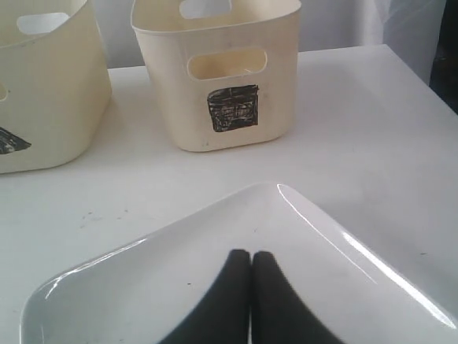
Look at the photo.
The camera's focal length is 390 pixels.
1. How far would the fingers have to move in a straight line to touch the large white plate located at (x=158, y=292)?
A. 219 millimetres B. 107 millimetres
A.
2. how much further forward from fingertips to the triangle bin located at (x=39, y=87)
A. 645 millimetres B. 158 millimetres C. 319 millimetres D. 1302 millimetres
C.
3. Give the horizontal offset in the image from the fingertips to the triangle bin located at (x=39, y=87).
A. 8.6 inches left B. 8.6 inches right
A.
